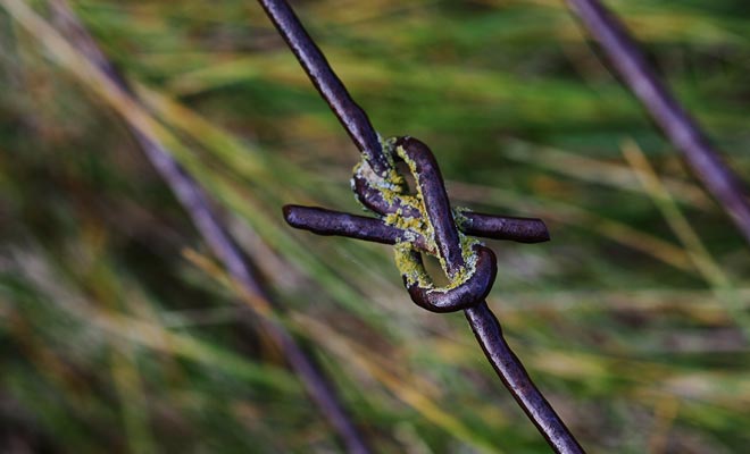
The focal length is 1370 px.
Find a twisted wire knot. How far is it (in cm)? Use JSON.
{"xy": [421, 227], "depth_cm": 22.9}
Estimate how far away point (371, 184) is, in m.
0.234
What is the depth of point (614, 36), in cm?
30.7
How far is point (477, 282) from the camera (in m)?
0.217
